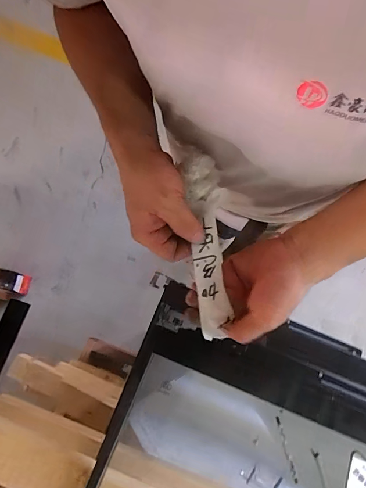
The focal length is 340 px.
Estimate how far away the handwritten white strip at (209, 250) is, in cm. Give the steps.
Opposite edges: (195, 151), (221, 339)
Physical size ~ 20.9 cm
Apparent size = sqrt((221 - 195)**2 + (339 - 151)**2) = 190 px
Distance from the camera = focal length * physical size / apparent size = 340 * 20.9 / 190 = 37.4 cm
